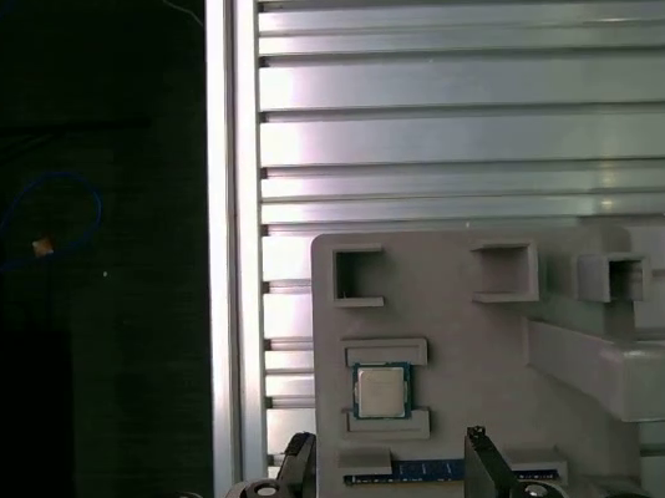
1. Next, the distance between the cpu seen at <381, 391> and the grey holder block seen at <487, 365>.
Approximately 2.9 inches.
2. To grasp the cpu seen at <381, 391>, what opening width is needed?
Approximately 1.5 inches.
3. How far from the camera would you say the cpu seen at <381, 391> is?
Approximately 12.6 inches.
